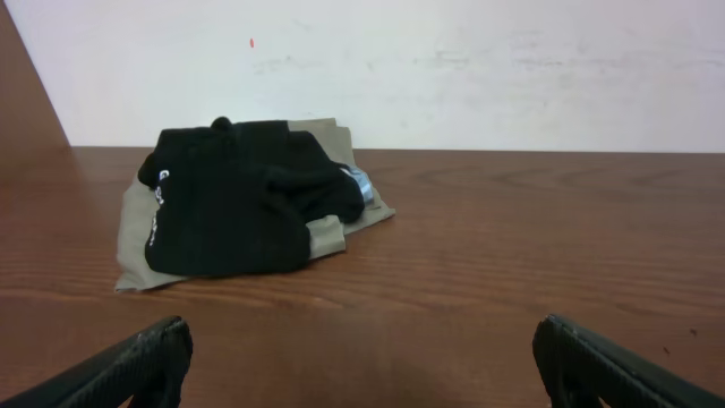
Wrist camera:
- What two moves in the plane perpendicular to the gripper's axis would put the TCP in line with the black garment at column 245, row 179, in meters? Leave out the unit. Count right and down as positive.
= [-0.116, 0.064]
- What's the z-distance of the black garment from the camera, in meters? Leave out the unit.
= 0.359
